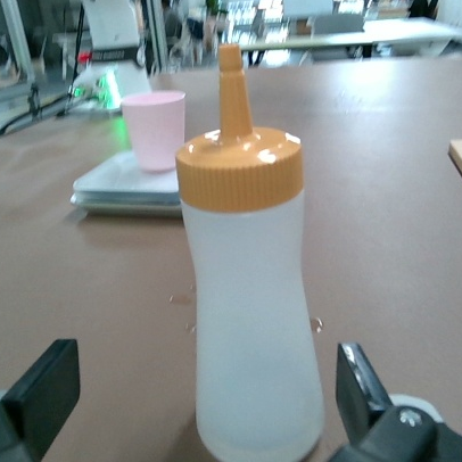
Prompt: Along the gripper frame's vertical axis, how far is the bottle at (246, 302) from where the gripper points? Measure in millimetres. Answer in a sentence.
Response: From the hand camera's perspective, the bottle is offset from the gripper centerline by 12 mm up.

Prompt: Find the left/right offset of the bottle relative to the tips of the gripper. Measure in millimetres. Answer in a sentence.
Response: The sideways correction needed to align the end effector with the bottle is 13 mm right.

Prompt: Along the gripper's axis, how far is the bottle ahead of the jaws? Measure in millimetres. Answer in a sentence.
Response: Along where the gripper points, the separation between its tips and the bottle is 20 mm.

